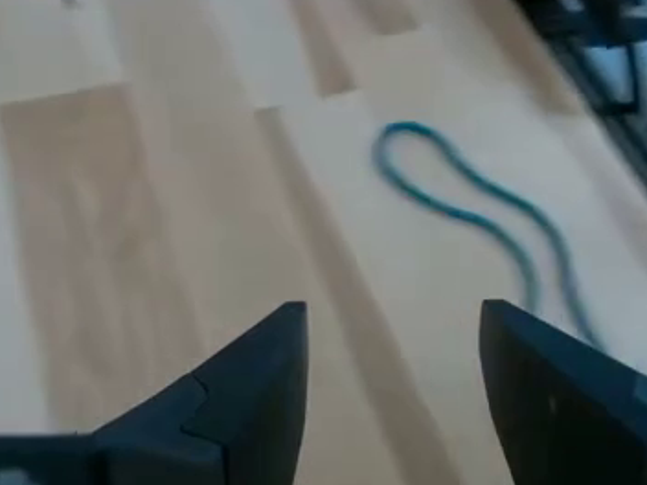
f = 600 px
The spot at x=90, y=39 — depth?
24.0cm or so.

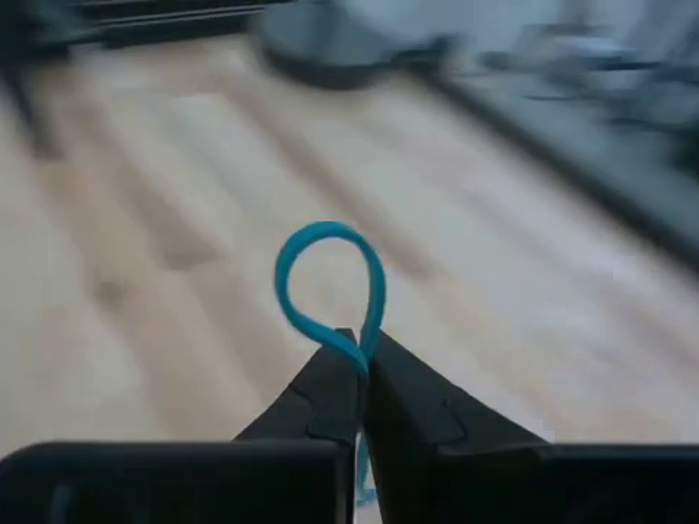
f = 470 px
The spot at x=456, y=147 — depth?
44.4cm or so.

